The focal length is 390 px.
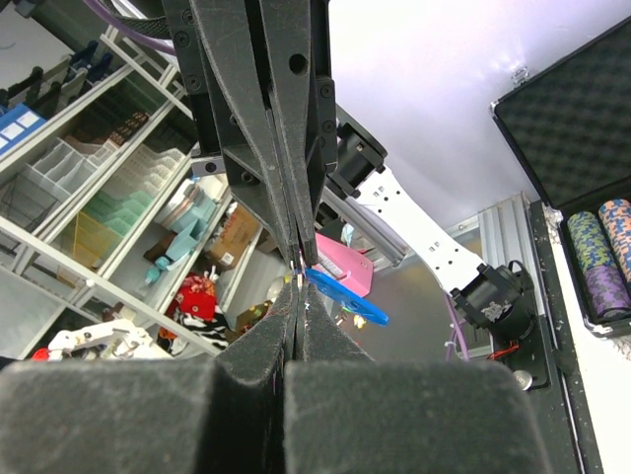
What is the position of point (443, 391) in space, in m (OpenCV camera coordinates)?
(0.010, 0.013, 0.032)

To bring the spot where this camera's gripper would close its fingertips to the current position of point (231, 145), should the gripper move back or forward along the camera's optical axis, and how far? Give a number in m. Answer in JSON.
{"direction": "forward", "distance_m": 0.042}

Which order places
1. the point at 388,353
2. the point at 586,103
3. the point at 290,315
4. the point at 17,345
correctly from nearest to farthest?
the point at 290,315 < the point at 586,103 < the point at 388,353 < the point at 17,345

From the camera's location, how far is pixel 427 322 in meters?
0.734

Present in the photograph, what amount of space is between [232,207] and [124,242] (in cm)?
80.8

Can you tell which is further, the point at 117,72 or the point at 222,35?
the point at 117,72

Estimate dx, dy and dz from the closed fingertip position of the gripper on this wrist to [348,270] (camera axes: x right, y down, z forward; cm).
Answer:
(7.8, 5.3, 76.6)

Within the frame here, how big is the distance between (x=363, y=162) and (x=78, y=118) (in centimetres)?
221.2

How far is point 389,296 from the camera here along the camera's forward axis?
0.862 m

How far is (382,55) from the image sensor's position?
63.3 cm

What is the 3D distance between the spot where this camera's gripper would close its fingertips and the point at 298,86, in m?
0.082

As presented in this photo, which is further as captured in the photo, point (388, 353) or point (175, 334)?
point (175, 334)

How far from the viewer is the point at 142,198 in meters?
2.149

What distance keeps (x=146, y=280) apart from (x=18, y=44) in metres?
1.559

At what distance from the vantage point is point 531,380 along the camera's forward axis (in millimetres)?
520

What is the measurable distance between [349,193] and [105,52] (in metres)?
2.587

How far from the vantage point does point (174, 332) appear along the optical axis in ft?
6.288

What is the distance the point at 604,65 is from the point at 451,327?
0.454 m

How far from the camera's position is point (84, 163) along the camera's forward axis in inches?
79.30

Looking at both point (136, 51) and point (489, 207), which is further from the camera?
point (136, 51)

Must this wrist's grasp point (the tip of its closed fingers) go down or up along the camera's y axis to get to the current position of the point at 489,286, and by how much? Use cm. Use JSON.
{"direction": "down", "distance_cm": 4.3}

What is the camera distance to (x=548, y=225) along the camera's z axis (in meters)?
0.676

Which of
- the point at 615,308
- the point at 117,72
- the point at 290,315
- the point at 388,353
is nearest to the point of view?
the point at 290,315

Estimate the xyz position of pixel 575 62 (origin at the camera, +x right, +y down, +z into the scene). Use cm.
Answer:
(36.0, -24.6, 53.5)

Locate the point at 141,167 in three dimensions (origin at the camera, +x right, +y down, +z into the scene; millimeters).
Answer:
(-1060, -429, 2310)

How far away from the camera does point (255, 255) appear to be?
9.271 feet

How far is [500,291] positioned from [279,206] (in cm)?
44.8
